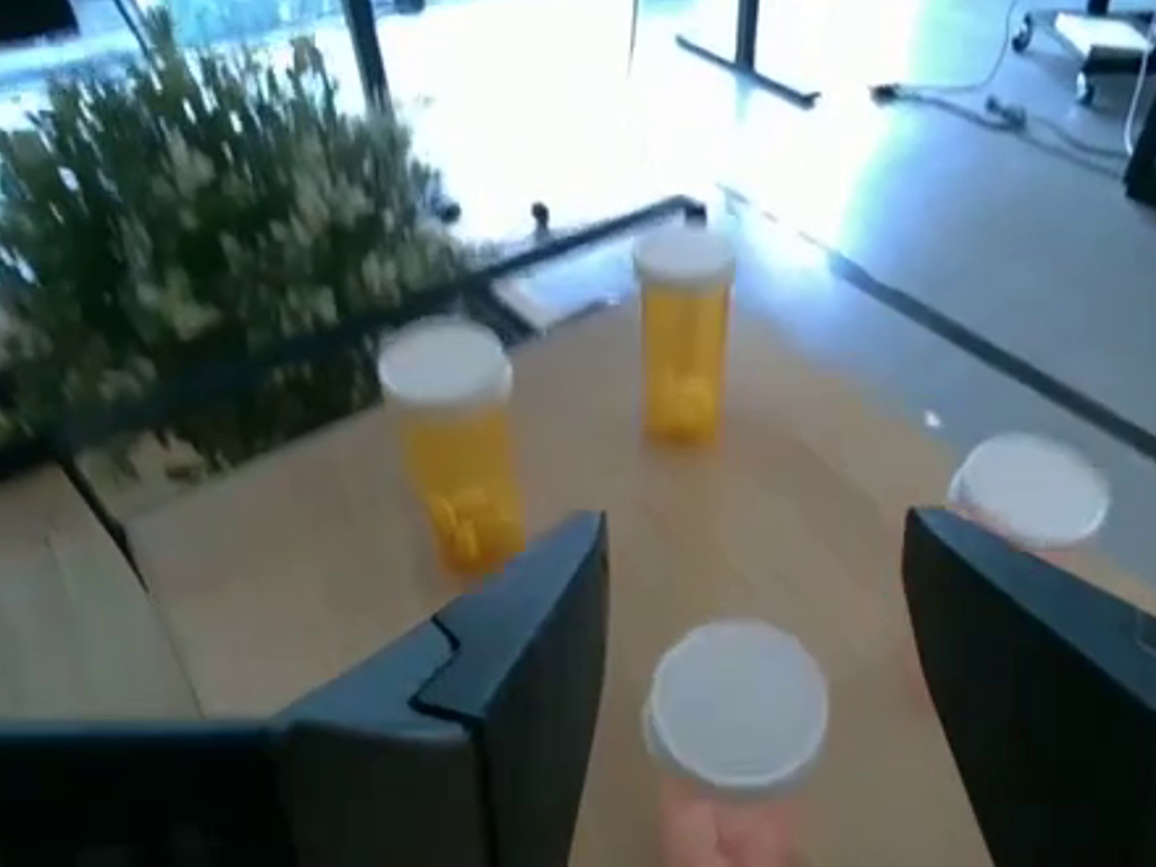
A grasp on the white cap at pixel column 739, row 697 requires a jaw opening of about 2.6 cm.
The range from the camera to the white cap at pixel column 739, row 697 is 12.6 cm.
